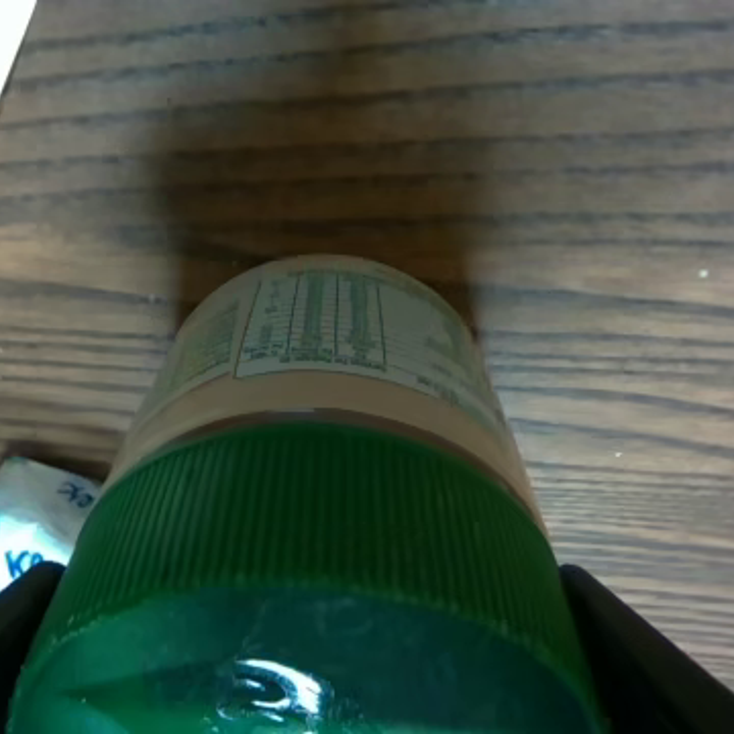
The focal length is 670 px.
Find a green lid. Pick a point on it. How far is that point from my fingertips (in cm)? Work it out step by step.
Where the fingertips would meet: pixel (293, 603), depth: about 9.5 cm
Green lid: pixel (308, 590), depth: about 5.9 cm
Forward = object depth - fingertip depth = 5.9 - 9.5 = -3.6 cm
Right of the fingertips: about 0.2 cm
Down from the fingertips: about -1.4 cm
Total distance = sqrt(forward^2 + right^2 + down^2) = sqrt((-3.6)^2 + 0.2^2 + (-1.4)^2) = 3.9 cm
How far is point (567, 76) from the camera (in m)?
0.11
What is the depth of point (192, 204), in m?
0.13
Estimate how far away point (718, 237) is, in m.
0.12
